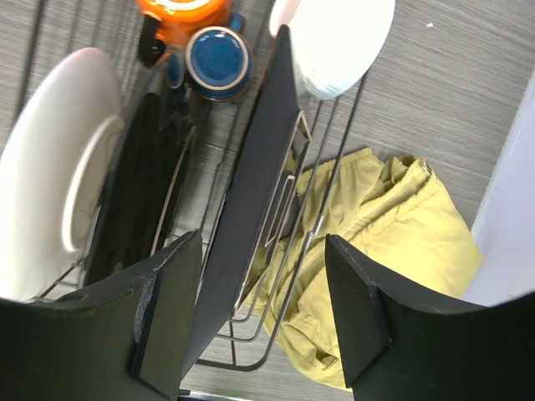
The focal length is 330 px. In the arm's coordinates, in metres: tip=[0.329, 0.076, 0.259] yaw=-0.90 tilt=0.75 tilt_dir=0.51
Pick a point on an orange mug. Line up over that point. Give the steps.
Orange mug: at (171, 21)
Where the gripper would land: (235, 187)
Offset right in the image: about -0.055 m
Offset up in the image: about 0.142 m
Image right, in the arm's axes = (cos(yaw), sin(yaw)) = (cos(-0.90), sin(-0.90)) = (0.622, -0.783)
Image up, in the arm's axes = (-sin(yaw), cos(yaw)) = (0.783, 0.622)
Move = offset right * image right + offset up * image up = -0.055 * (0.622, -0.783) + 0.142 * (0.783, 0.622) = (0.077, 0.131) m
Goal = tip + move = (0.329, 0.076) + (0.077, 0.131) = (0.406, 0.207) m
Distance to move = sqrt(0.077^2 + 0.131^2) = 0.152 m
Lined up to begin with (within 0.02 m)? 0.152 >= 0.02, so no
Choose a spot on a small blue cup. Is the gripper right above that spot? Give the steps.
Small blue cup: at (218, 56)
Where the gripper would land: (235, 187)
Offset right in the image: about -0.018 m
Offset up in the image: about 0.117 m
Image right, in the arm's axes = (cos(yaw), sin(yaw)) = (cos(-0.90), sin(-0.90)) = (0.622, -0.783)
Image up, in the arm's axes = (-sin(yaw), cos(yaw)) = (0.783, 0.622)
Move = offset right * image right + offset up * image up = -0.018 * (0.622, -0.783) + 0.117 * (0.783, 0.622) = (0.080, 0.087) m
Goal = tip + move = (0.329, 0.076) + (0.080, 0.087) = (0.409, 0.163) m
Distance to move = sqrt(0.080^2 + 0.087^2) = 0.118 m
Lined up (within 0.02 m)? 0.118 >= 0.02, so no
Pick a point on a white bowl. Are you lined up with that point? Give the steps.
White bowl: at (338, 35)
Where the gripper would land: (235, 187)
Offset right in the image: about 0.076 m
Offset up in the image: about 0.133 m
Image right, in the arm's axes = (cos(yaw), sin(yaw)) = (cos(-0.90), sin(-0.90)) = (0.622, -0.783)
Image up, in the arm's axes = (-sin(yaw), cos(yaw)) = (0.783, 0.622)
Move = offset right * image right + offset up * image up = 0.076 * (0.622, -0.783) + 0.133 * (0.783, 0.622) = (0.151, 0.023) m
Goal = tip + move = (0.329, 0.076) + (0.151, 0.023) = (0.480, 0.099) m
Distance to move = sqrt(0.151^2 + 0.023^2) = 0.153 m
Lined up (within 0.02 m)? 0.153 >= 0.02, so no
